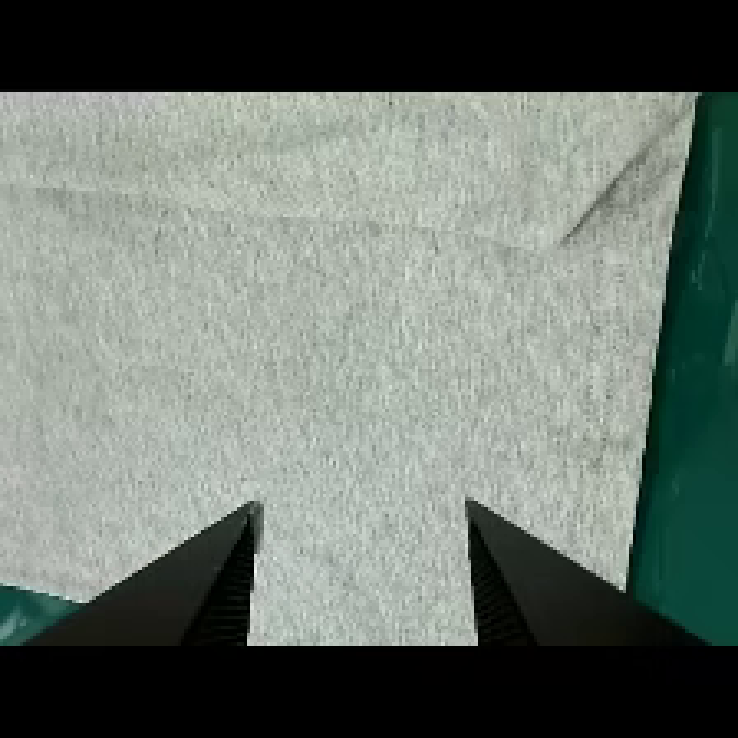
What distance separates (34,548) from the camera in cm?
40.0

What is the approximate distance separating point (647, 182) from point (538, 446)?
0.101 metres

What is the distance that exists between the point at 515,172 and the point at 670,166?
4.9 centimetres

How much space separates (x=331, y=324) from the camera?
305mm

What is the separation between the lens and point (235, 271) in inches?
12.29

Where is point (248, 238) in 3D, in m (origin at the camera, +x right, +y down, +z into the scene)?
(-0.029, -0.069, 0.302)

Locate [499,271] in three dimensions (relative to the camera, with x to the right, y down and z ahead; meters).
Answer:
(0.065, -0.051, 0.277)

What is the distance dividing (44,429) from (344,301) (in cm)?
16.9

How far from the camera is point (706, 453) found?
0.907 ft

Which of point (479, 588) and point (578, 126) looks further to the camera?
point (578, 126)

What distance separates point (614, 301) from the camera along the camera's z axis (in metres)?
0.265

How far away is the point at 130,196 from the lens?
1.051 feet

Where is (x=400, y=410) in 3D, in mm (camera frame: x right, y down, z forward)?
(32, 0, 304)

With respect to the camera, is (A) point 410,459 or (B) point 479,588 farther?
(A) point 410,459

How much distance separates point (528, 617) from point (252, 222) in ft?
0.708

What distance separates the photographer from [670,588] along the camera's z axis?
0.971ft

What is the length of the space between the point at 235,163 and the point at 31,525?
0.727ft

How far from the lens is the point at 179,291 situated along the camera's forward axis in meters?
0.325

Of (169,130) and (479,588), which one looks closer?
(479,588)

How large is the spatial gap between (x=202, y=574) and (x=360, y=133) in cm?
20.0

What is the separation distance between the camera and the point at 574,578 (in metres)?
0.123
